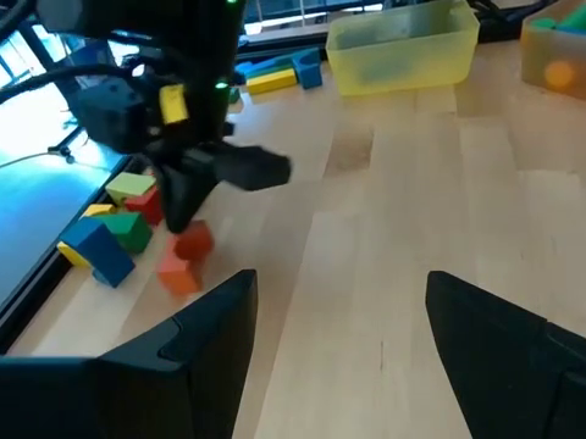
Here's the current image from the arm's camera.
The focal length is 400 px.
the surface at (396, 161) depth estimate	41 cm
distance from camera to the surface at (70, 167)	247 cm
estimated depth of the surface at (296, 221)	38 cm
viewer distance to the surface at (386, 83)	51 cm
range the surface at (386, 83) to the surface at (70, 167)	248 cm
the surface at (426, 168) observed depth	40 cm
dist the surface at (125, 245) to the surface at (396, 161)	29 cm
